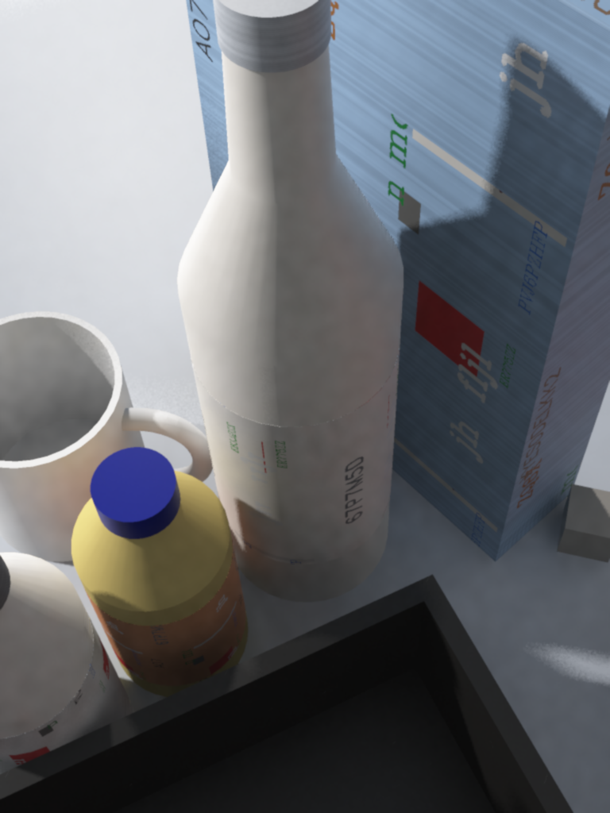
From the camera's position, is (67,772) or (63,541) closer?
(67,772)

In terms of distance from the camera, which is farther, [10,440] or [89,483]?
[10,440]

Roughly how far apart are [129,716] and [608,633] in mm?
218

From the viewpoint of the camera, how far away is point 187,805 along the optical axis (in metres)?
0.465

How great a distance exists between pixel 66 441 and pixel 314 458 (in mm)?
196

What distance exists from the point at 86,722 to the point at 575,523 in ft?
0.754

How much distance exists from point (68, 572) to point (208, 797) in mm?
125

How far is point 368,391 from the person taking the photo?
15.35 inches

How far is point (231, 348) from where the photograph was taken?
1.187 ft

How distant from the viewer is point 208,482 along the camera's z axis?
1.810 ft

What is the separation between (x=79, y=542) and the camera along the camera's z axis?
0.423 m

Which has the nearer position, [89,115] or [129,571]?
[129,571]

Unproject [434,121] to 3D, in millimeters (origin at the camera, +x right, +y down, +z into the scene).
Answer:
(41, -90, 356)

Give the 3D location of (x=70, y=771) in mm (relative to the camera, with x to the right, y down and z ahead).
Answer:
(-84, 131, 407)

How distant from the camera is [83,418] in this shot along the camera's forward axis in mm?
568

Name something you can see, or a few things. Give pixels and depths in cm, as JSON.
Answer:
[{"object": "bottle", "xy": [160, 572], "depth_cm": 40.8}]

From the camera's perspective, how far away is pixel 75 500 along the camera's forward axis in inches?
19.25

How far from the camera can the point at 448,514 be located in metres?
0.532
